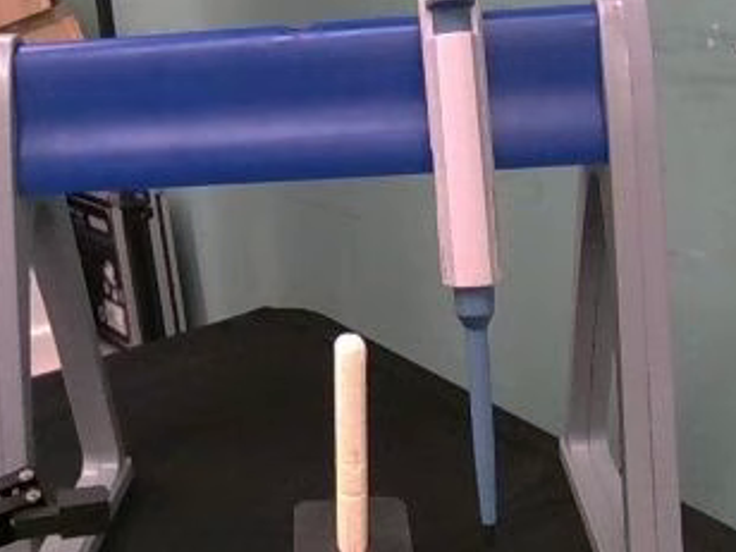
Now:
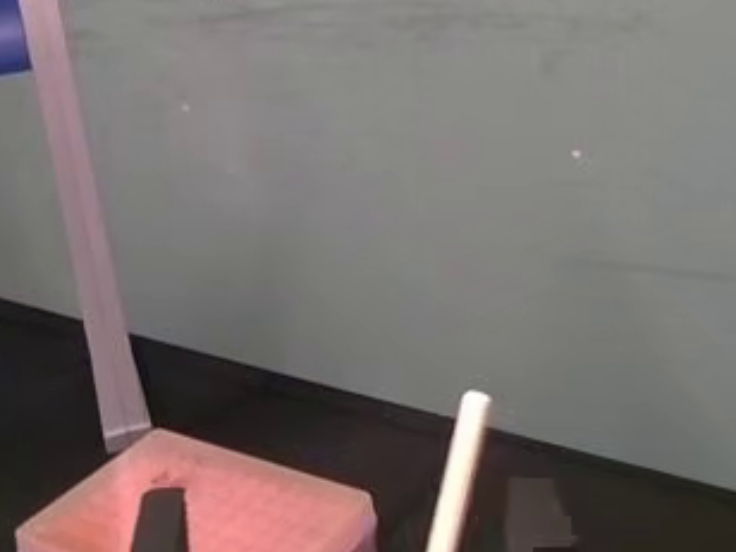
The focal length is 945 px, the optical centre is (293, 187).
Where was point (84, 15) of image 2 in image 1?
hidden
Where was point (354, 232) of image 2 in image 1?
out of view
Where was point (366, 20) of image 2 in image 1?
out of view
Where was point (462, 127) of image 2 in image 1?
out of view
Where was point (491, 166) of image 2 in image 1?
out of view
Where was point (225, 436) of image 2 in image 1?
out of view
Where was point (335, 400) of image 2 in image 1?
out of view
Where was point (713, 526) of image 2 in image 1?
out of view
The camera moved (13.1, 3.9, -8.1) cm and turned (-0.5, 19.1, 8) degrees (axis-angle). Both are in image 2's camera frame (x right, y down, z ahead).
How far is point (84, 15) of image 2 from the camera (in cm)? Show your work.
Same point in image 1: hidden, so can't triangulate
Depth by eye ≈ 99.5 cm
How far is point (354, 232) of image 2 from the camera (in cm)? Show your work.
Same point in image 1: out of view, so can't triangulate
Depth by eye ≈ 86.7 cm
